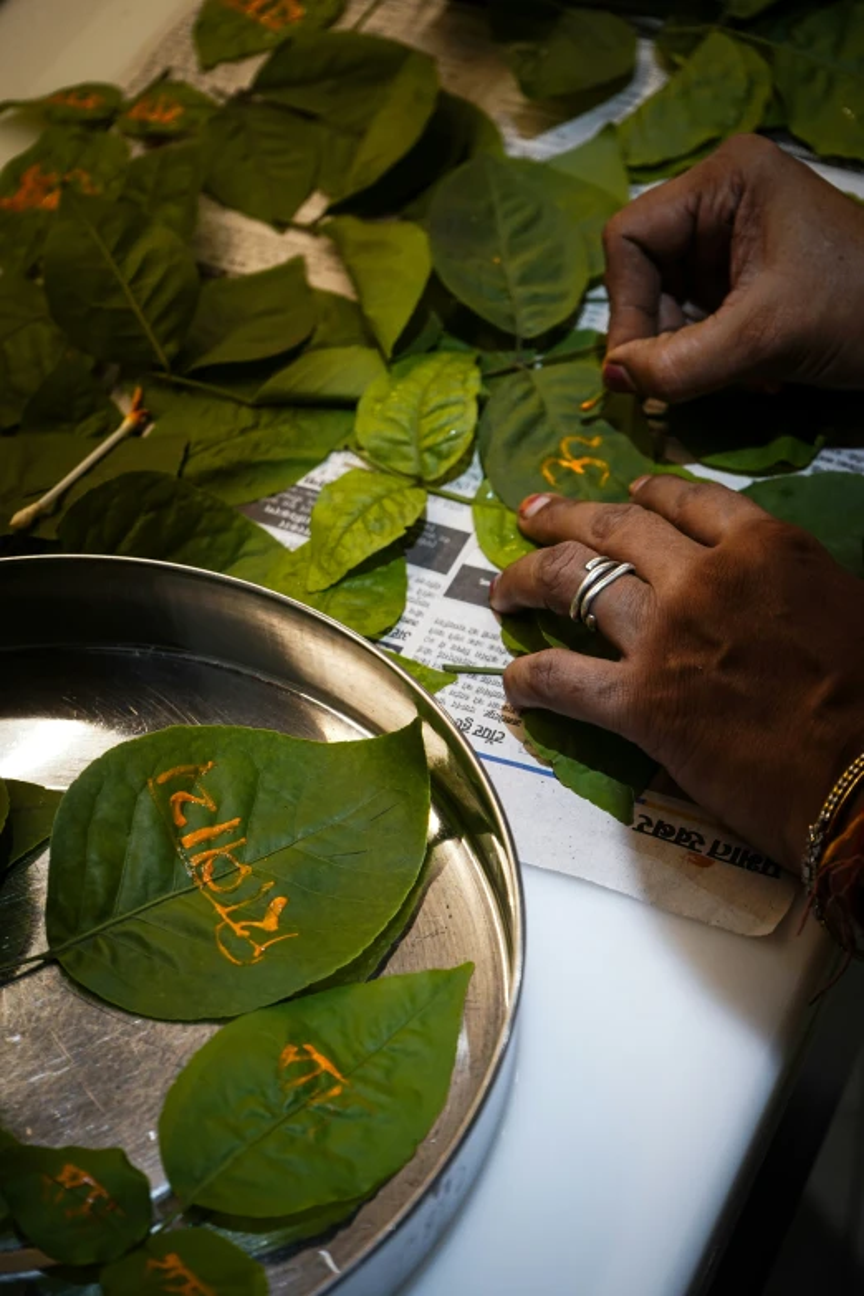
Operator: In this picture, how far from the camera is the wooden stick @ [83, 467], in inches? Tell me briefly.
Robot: Looking through the camera, the wooden stick @ [83, 467] is about 25.4 inches away.
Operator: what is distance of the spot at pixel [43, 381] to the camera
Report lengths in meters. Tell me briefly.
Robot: The camera is separated from the spot at pixel [43, 381] by 0.664 meters.
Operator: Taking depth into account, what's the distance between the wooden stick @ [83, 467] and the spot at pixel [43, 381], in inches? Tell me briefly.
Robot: The straight-line distance between the wooden stick @ [83, 467] and the spot at pixel [43, 381] is 1.6 inches.
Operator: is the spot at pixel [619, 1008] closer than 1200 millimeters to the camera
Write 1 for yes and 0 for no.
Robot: 1
